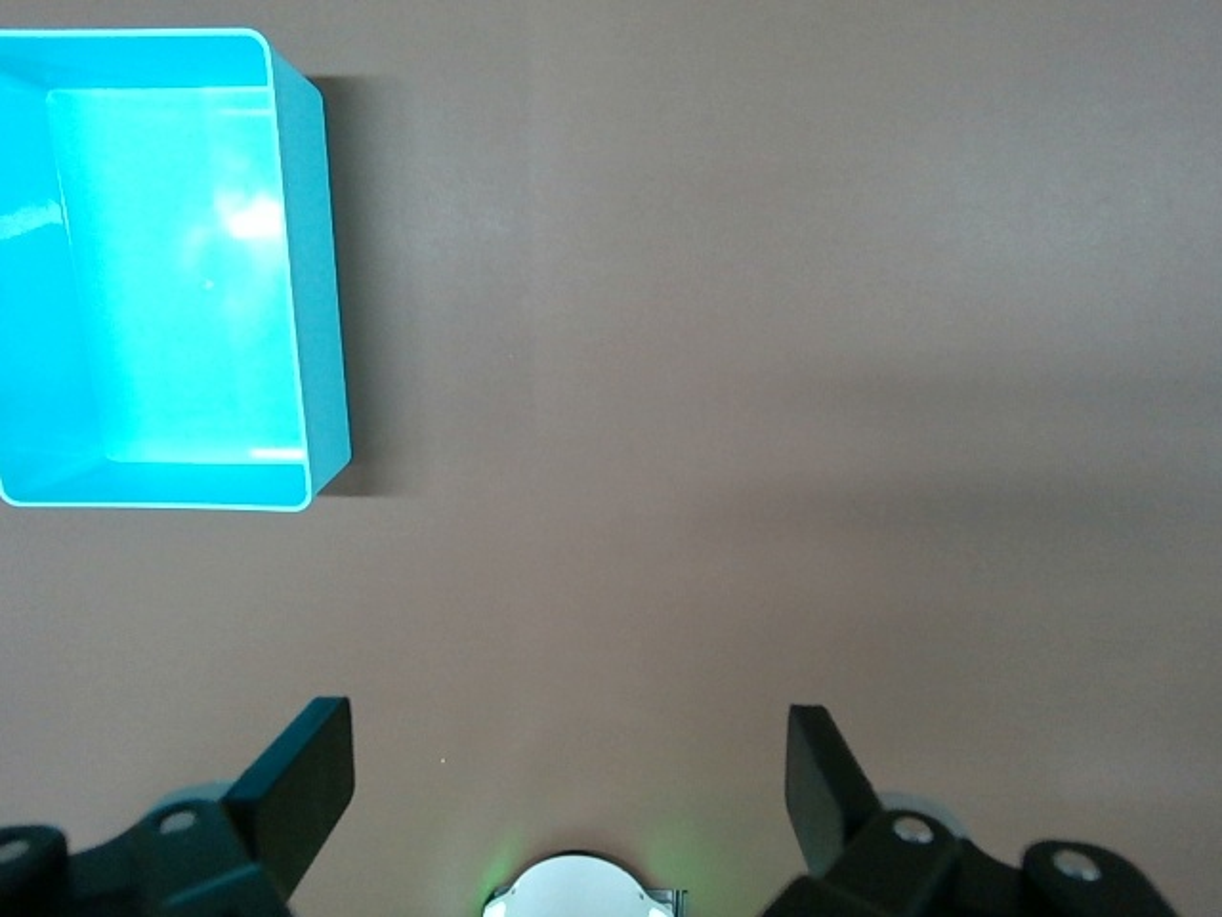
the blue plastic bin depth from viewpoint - 61.3 cm.
